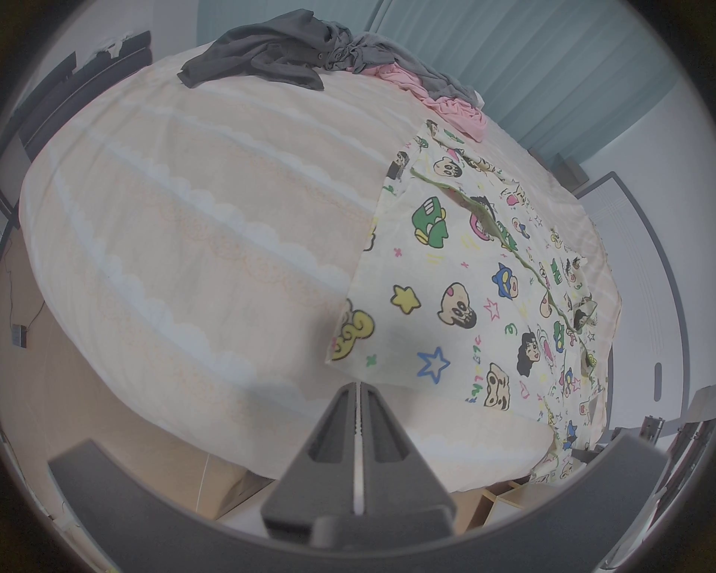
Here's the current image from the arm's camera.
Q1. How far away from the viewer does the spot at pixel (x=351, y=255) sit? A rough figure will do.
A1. 134mm

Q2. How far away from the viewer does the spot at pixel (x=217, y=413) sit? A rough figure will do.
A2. 80mm

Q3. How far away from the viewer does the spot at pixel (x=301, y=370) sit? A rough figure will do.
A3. 102mm

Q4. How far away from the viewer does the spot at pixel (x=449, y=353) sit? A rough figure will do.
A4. 132mm

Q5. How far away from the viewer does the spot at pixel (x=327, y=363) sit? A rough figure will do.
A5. 107mm

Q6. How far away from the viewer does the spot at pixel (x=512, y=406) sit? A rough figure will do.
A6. 139mm

